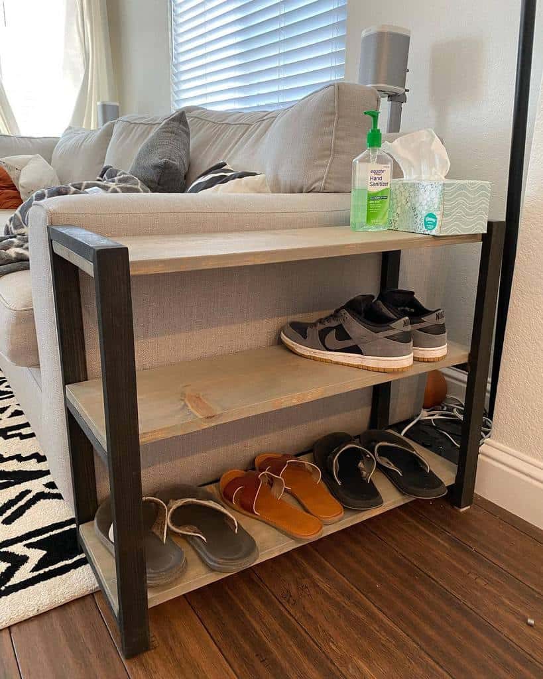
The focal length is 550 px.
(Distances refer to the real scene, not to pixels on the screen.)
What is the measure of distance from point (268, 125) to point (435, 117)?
1.74 feet

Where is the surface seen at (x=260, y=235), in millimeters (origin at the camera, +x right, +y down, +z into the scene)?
(-20, -188, 998)

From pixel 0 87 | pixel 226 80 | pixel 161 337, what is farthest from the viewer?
pixel 0 87

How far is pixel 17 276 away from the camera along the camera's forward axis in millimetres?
1224

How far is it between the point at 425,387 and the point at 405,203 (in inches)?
26.3

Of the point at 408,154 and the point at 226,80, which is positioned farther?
the point at 226,80

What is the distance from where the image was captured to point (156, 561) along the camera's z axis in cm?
89

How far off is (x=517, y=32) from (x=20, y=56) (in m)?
3.25

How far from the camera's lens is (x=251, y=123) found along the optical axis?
1.78 m

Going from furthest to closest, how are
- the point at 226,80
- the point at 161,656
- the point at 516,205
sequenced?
the point at 226,80 → the point at 516,205 → the point at 161,656

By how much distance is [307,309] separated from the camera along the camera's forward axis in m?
1.22

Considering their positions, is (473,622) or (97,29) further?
(97,29)

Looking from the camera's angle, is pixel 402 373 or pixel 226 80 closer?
pixel 402 373

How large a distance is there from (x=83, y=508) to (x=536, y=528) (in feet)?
3.01

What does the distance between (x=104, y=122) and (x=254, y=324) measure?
276cm

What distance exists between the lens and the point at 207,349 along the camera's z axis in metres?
1.09

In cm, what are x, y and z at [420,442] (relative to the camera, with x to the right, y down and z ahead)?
(39, 27, 146)

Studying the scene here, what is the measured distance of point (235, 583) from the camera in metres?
1.00

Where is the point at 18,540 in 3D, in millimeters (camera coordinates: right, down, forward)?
(-504, 399, 1104)

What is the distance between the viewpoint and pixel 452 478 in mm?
1236

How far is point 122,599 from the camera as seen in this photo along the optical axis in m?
0.80

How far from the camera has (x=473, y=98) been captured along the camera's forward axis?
1621 millimetres

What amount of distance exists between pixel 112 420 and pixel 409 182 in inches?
28.2
